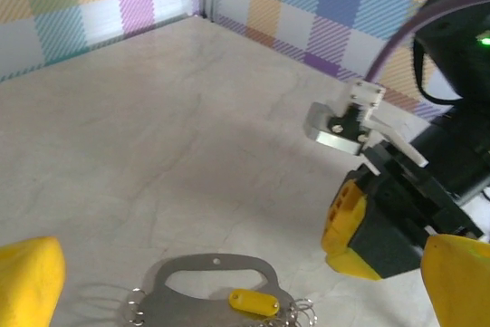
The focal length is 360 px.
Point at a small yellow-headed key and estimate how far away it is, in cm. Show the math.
Position in the image: (247, 301)
Opposite edges: (229, 296), (278, 308)
Size in the image = √((278 − 229)² + (308 − 296)²) = 50 px
Actual size ≈ 4.8 cm
Depth = focal length × actual size ÷ size in the image = 360 × 4.8 ÷ 50 = 34.6 cm
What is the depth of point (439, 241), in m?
0.088
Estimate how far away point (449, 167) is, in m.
0.240
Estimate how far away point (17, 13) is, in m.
0.583
